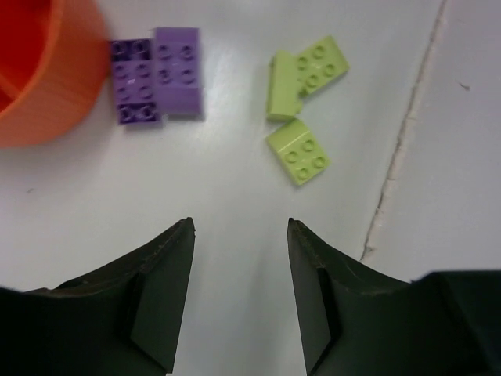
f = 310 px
For alignment with the orange bowl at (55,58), is a left correction of the hand required? (Y/N) Y
